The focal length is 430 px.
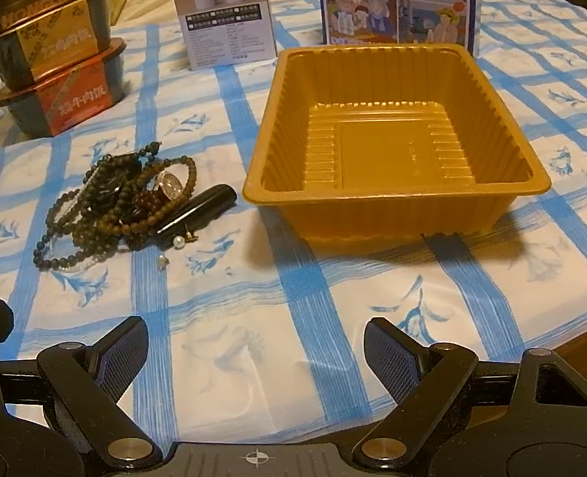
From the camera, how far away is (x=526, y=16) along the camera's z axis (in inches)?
27.35

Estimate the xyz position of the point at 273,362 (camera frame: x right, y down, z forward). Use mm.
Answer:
(-11, 77, 261)

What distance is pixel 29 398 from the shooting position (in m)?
0.08

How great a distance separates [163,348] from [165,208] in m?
0.12

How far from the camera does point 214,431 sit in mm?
233

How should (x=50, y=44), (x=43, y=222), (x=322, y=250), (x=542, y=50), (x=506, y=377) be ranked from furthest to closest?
(x=542, y=50), (x=50, y=44), (x=43, y=222), (x=322, y=250), (x=506, y=377)

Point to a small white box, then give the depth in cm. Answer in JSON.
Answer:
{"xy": [226, 0], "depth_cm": 53.3}

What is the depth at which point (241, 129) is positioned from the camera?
18.35 inches

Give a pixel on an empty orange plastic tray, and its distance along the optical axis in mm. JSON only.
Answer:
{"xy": [391, 145], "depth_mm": 409}

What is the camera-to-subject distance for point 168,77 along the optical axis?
1.986 feet

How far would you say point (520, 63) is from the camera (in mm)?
535

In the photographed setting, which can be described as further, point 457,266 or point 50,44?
point 50,44

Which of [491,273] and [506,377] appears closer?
[506,377]

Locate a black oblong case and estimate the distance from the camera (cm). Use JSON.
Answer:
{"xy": [197, 210], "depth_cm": 35.2}

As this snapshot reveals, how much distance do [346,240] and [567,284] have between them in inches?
6.85

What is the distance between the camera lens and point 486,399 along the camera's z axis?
0.285ft

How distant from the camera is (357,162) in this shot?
39.6 cm

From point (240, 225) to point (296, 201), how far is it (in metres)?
0.09

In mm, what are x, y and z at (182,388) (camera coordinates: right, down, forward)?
(-68, 95, 254)

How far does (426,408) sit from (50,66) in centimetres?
58.3
